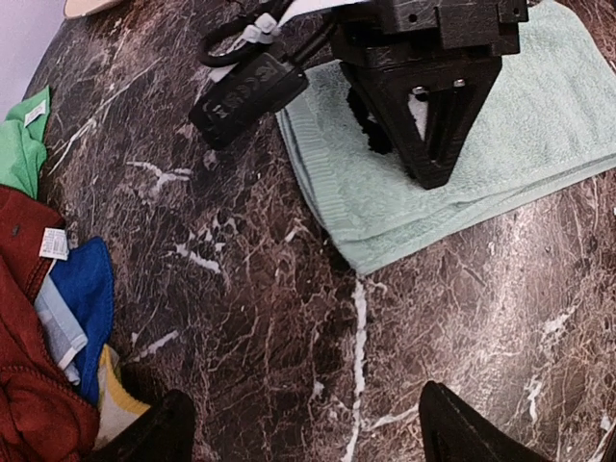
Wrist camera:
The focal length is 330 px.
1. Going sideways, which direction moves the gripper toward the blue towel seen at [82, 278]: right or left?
left
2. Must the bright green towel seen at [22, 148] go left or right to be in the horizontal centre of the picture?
right
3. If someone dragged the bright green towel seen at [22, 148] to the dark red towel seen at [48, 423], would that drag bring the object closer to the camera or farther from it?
closer
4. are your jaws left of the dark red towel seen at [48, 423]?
no
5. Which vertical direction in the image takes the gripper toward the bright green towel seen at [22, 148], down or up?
up
